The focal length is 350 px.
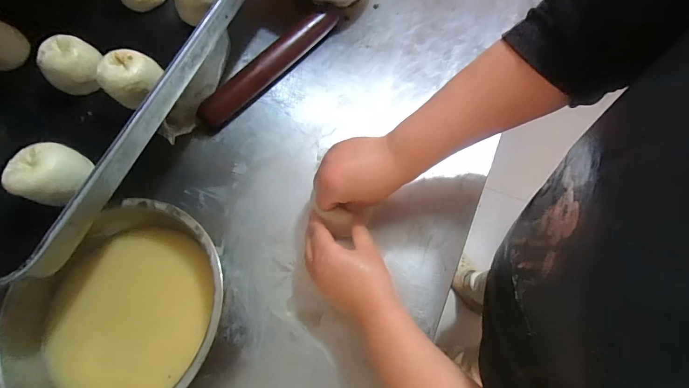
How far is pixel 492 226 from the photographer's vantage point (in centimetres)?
117.5

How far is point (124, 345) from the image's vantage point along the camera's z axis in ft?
1.18

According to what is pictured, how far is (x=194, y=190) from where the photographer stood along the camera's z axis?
0.47 metres

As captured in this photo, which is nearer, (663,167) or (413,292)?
(663,167)

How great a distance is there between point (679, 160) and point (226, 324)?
414 mm

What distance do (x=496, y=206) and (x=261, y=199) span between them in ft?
3.09

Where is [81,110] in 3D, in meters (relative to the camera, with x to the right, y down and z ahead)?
(-0.359, -0.114, 0.481)

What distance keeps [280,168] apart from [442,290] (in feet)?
0.85

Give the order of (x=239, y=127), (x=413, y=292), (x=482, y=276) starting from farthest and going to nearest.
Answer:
1. (x=482, y=276)
2. (x=239, y=127)
3. (x=413, y=292)

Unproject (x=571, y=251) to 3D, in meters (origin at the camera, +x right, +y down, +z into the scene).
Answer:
(0.145, 0.037, 0.225)

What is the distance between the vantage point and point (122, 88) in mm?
361

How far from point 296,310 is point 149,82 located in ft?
0.96

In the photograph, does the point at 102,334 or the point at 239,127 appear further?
the point at 239,127

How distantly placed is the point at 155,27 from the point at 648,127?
534mm

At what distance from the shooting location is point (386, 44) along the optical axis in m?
0.56

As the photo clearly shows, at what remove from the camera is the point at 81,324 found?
1.205 feet

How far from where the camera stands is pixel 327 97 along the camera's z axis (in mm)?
526

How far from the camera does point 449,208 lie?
44.6 cm

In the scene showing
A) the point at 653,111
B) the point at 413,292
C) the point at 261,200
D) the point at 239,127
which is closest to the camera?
the point at 653,111

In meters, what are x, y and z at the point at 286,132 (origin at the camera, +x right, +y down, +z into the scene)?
(-0.083, -0.088, 0.505)

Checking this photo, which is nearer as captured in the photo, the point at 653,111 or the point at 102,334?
the point at 653,111

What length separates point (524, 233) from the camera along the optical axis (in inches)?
13.05

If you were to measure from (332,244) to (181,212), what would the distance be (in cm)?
16.7
